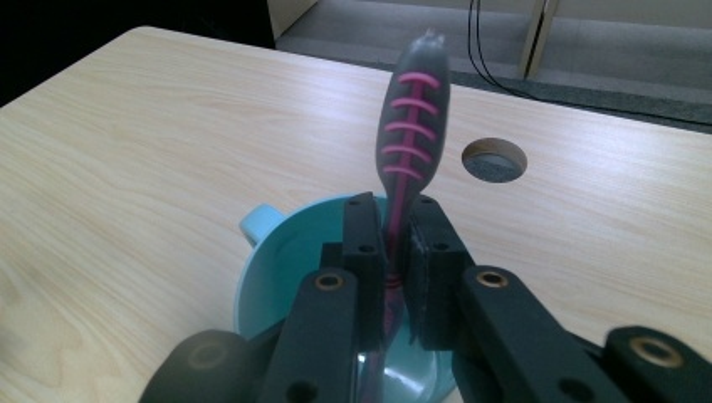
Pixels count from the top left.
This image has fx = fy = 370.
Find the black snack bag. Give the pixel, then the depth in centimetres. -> I don't see a black snack bag.
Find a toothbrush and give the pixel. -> (410, 118)
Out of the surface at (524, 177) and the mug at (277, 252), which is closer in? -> The mug at (277, 252) is nearer.
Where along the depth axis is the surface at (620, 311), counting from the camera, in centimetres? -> The depth is 20.8 cm.
